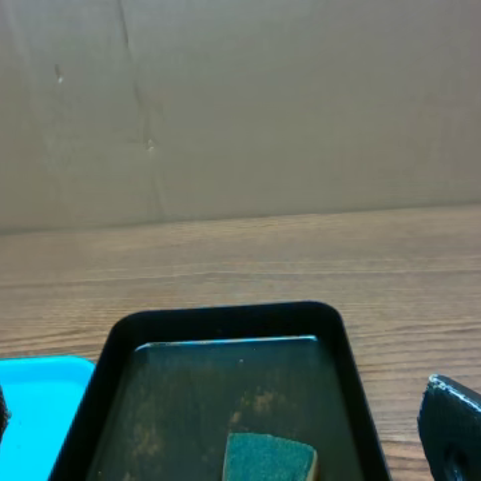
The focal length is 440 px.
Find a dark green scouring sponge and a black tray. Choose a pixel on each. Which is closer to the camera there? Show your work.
Dark green scouring sponge: pixel (265, 458), depth ≈ 24.8 cm
Black tray: pixel (209, 373), depth ≈ 35.3 cm
Compare the depths: 24.8 < 35.3
Answer: dark green scouring sponge
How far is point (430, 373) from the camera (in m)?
0.331
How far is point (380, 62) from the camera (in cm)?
51.9
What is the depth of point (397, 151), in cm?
56.7
